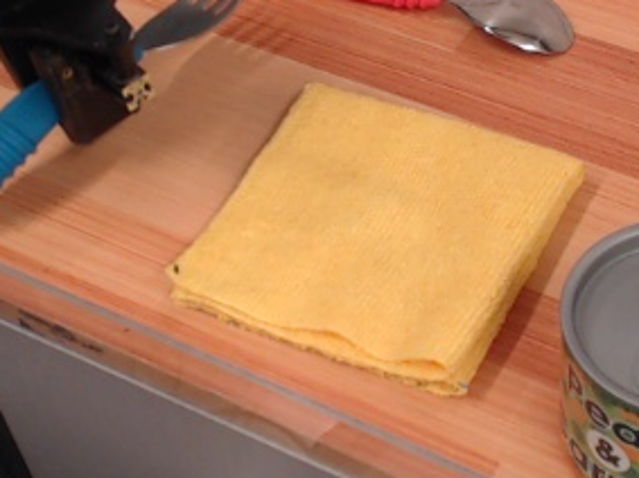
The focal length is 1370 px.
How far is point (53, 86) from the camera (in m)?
0.441
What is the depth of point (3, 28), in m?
0.416
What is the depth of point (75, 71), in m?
0.435
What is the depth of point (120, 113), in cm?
47.4
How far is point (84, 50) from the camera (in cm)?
43.3
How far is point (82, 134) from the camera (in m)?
0.459
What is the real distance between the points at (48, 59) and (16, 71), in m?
0.053
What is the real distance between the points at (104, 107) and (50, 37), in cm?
4.0
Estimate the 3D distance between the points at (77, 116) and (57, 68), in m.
0.024
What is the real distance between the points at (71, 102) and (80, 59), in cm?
1.6
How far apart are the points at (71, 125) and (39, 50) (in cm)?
3.3
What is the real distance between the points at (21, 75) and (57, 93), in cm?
4.4
